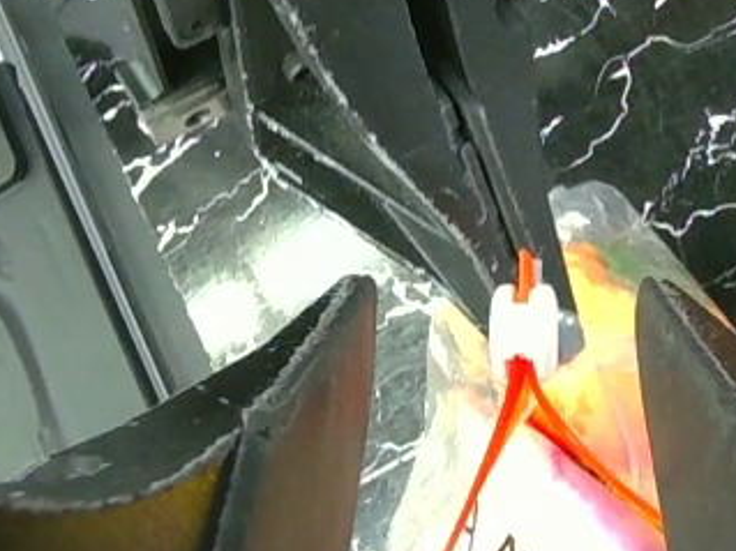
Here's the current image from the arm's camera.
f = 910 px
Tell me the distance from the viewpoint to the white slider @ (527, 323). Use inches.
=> 7.0
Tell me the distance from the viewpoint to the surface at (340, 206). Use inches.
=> 8.0
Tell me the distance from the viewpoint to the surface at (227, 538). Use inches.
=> 3.0
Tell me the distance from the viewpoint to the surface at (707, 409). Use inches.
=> 3.6
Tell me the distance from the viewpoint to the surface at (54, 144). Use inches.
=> 21.0
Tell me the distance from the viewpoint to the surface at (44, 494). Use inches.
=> 2.7
